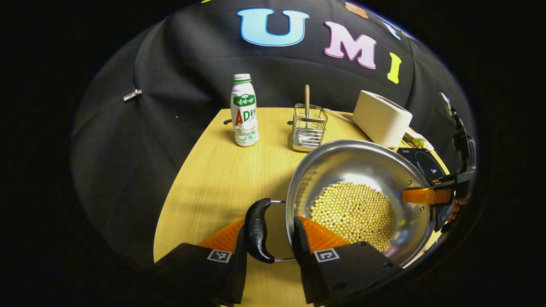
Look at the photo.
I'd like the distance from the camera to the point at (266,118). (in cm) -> 48.4 centimeters
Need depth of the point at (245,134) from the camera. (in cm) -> 31.3 centimeters
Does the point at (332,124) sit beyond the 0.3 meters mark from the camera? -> Yes
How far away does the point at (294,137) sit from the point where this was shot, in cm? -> 32.8 centimeters
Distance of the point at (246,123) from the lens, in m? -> 0.294 meters
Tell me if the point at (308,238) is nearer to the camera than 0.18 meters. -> Yes
